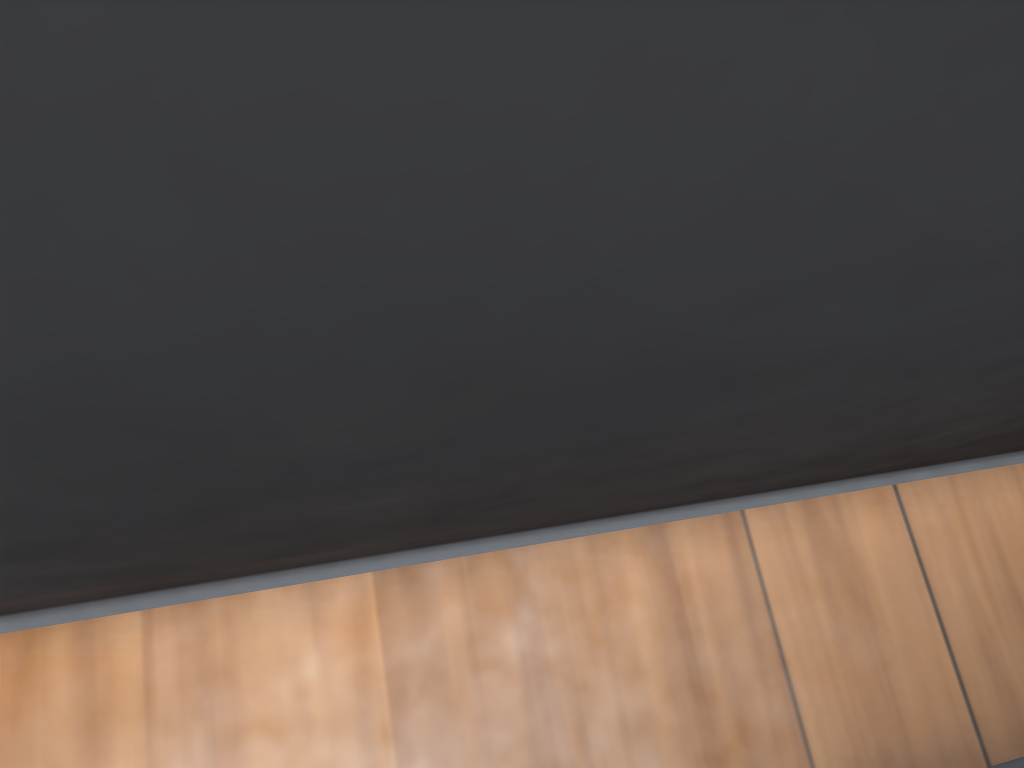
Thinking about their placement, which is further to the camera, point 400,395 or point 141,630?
point 141,630

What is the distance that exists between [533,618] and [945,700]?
1.045ft

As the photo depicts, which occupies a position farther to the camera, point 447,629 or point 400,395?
point 447,629

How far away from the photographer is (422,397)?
203 mm

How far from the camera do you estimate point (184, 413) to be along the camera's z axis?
0.591 feet

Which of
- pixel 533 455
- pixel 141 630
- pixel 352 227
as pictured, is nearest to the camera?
pixel 352 227

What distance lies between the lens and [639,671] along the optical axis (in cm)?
52.7

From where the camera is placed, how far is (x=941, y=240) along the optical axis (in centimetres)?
16.5

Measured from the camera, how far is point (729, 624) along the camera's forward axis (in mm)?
552

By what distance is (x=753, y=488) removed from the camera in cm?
55.0

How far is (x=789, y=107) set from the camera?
0.11 m

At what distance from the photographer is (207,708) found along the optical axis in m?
0.46

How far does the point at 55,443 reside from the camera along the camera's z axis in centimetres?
18.3

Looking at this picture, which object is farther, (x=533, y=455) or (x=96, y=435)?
(x=533, y=455)

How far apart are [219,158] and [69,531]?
23.2cm

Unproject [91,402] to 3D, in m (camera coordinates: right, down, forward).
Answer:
(-0.089, 0.004, 0.163)

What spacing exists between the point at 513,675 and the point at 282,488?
293 millimetres

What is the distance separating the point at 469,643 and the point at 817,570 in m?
0.27

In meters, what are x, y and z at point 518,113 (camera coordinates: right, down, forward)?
(0.001, -0.034, 0.098)

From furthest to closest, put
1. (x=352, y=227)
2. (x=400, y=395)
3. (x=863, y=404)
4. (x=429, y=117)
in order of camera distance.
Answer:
(x=863, y=404) > (x=400, y=395) > (x=352, y=227) > (x=429, y=117)

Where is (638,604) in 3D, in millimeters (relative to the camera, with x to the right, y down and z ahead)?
(89, 155, 542)

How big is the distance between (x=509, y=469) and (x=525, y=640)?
0.794ft

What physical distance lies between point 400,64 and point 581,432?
20.2cm
